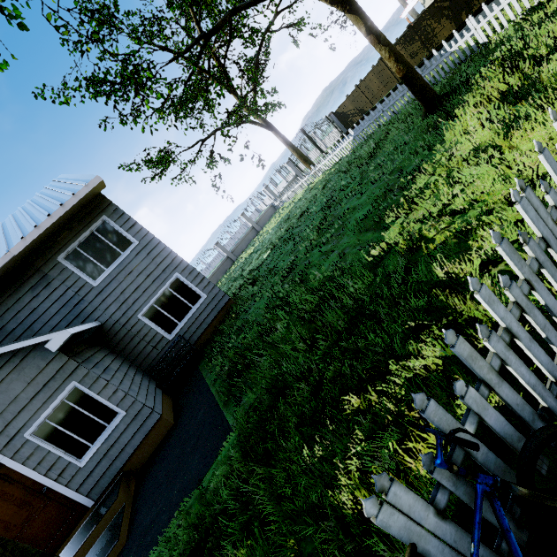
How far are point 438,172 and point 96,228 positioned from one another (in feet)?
33.0

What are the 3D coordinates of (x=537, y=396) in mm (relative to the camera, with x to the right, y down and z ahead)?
(1590, 722, 1733)

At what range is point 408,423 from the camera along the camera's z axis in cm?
160

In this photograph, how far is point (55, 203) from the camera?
30.5 ft

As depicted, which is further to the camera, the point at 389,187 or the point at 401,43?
the point at 401,43

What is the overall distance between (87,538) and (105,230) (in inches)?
320

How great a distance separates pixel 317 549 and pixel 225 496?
155 centimetres

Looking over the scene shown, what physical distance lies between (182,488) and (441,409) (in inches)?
194

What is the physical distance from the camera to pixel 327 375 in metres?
3.79

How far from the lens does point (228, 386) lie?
5.93 metres

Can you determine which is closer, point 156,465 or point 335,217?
point 156,465

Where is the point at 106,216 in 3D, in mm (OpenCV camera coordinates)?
(-5823, -2118, 9592)

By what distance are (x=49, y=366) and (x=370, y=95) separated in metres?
28.3

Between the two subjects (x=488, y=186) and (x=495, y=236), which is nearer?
(x=495, y=236)

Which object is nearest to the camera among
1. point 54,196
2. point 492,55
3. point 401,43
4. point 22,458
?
point 22,458

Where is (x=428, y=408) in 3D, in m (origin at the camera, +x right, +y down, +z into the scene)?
(0.74, 0.63, 1.39)

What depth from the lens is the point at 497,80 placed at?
5.42 meters

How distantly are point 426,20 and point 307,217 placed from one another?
57.2 ft

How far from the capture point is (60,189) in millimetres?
10279

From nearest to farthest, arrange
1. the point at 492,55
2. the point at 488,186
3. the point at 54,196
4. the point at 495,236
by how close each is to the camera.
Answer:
the point at 495,236, the point at 488,186, the point at 492,55, the point at 54,196

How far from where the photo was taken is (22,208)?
12260 millimetres

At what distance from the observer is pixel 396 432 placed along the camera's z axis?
2433 millimetres

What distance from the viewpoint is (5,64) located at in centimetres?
511
